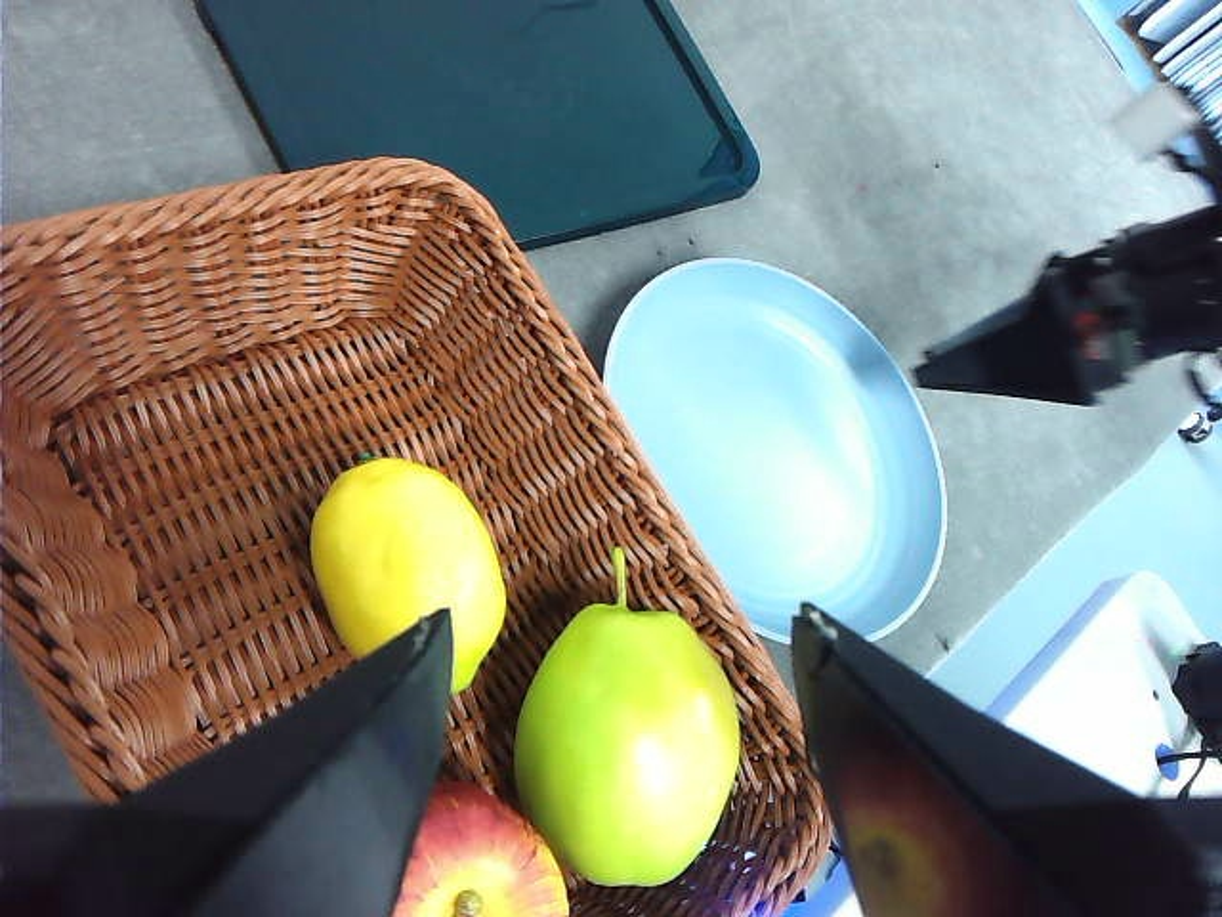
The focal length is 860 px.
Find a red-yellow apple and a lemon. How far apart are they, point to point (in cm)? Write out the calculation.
Red-yellow apple: pixel (476, 860), depth ≈ 24.6 cm
Lemon: pixel (407, 558), depth ≈ 26.5 cm
Gap in the image plane ≈ 8.6 cm
Depth gap = 26.5 − 24.6 = 1.9 cm
Total distance = √(gap in the image plane² + depth gap²) = √(8.6² + 1.9²) = 8.8 cm
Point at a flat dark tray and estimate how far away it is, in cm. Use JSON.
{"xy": [476, 106], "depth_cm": 42.8}
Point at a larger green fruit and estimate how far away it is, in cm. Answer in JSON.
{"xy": [627, 746], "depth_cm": 26.1}
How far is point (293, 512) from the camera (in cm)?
30.8
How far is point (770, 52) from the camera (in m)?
0.571
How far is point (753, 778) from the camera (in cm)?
31.7
